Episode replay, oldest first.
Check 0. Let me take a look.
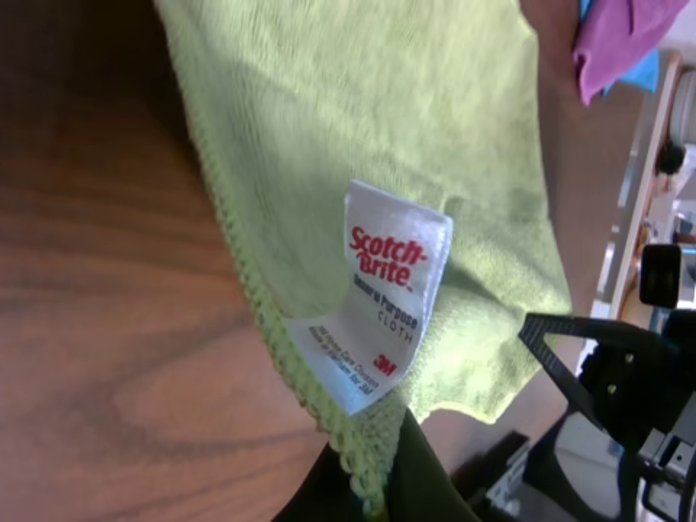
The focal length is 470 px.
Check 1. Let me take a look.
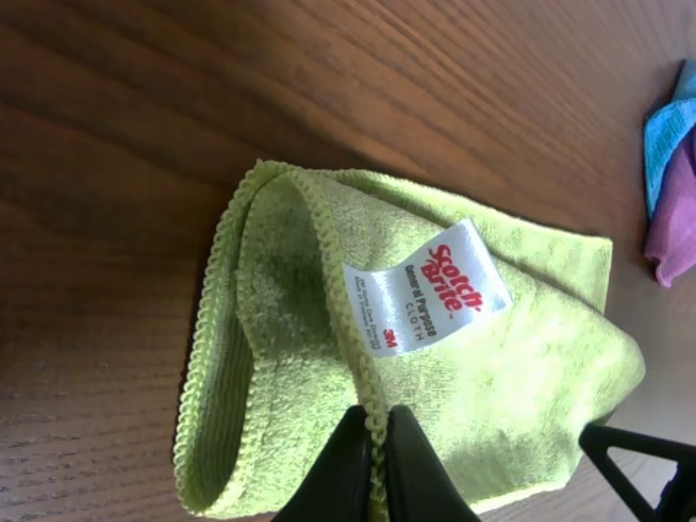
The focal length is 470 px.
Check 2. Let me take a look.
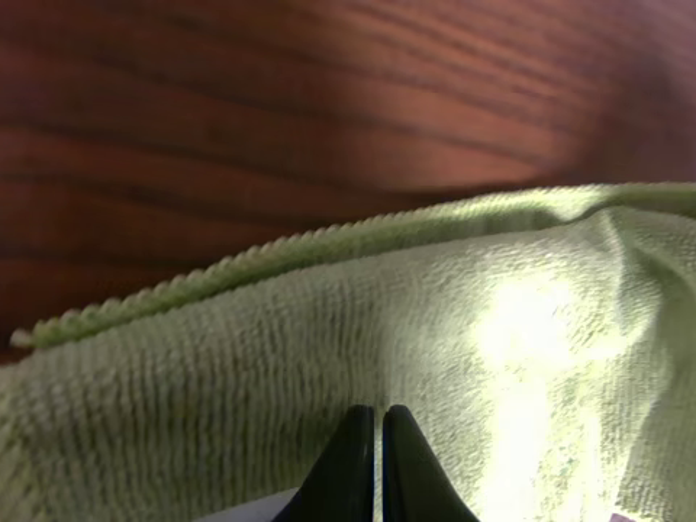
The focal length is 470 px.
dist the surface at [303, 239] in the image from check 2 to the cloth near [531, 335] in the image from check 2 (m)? About 0.064m.
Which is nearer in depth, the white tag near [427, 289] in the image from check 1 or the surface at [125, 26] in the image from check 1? The surface at [125, 26] in the image from check 1 is closest.
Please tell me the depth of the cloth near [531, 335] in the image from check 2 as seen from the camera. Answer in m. About 0.117m.
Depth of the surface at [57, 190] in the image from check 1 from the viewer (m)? Around 0.107m.
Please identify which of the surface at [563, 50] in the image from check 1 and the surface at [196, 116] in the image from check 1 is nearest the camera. the surface at [196, 116] in the image from check 1
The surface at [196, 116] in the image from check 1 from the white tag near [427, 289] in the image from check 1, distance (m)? About 0.079m, straight-line.
